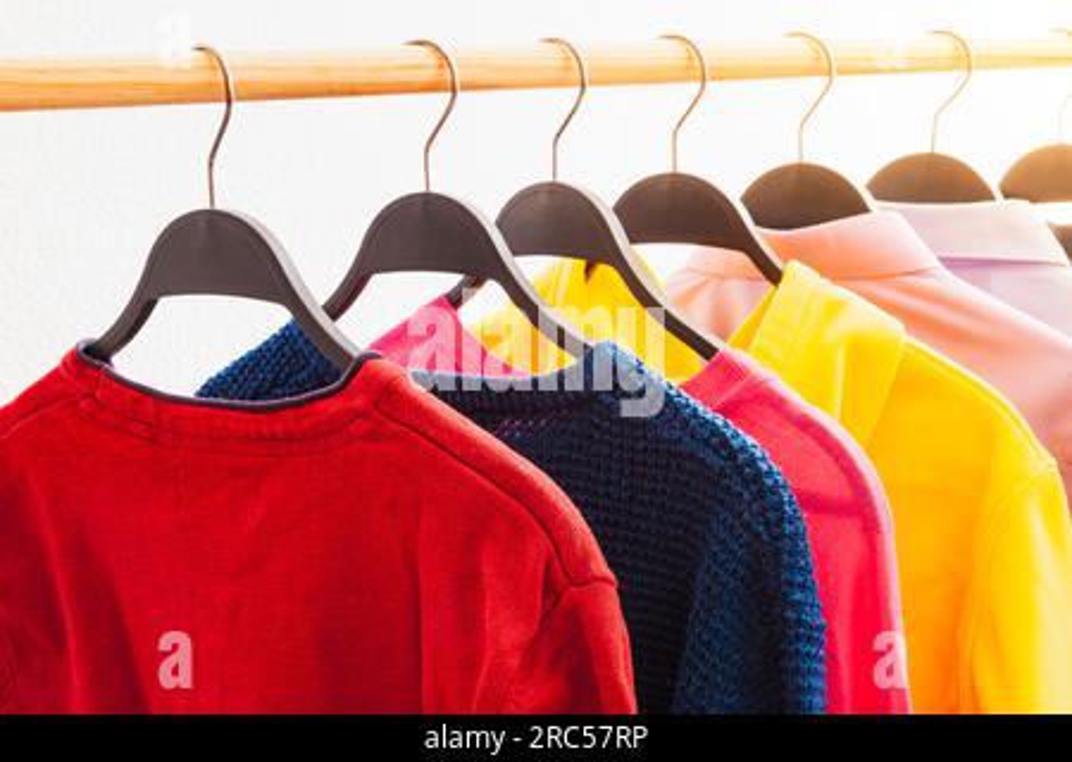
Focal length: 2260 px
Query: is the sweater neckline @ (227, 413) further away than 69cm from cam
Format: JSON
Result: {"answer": true}
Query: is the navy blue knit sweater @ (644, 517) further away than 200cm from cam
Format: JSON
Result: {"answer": false}
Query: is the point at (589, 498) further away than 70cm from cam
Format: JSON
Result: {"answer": true}
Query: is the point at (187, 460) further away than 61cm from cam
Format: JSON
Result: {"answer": true}
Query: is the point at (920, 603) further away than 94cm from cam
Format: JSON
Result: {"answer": true}
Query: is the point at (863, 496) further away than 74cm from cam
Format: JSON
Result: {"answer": true}
